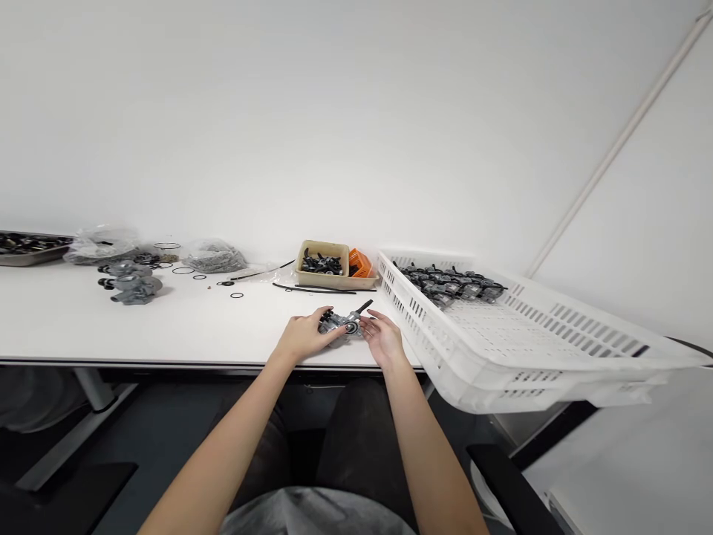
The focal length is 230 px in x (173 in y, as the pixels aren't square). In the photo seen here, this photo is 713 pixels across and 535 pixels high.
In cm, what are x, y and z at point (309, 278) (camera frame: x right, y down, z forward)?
(-14.0, 4.4, 68.4)

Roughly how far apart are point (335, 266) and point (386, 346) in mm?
396

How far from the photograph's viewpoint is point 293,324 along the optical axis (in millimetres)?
427

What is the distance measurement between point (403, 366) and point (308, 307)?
300 mm

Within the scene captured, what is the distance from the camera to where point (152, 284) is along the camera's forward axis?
49.8 centimetres

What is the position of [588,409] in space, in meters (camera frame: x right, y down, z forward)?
(0.561, 0.454, 0.569)

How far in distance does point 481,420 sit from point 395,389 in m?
1.161

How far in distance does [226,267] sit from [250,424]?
1.793 feet

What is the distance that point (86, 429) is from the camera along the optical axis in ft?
2.559

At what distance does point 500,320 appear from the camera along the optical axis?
26.00 inches

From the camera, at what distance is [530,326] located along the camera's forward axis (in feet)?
2.127

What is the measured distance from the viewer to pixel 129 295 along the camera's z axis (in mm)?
479

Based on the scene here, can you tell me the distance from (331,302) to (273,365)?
285mm

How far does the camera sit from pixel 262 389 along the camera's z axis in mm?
312

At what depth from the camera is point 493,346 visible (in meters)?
0.524

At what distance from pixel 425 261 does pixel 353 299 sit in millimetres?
390

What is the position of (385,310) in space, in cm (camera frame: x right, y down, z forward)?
(7.7, 15.2, 62.3)

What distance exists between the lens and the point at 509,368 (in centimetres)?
30.2
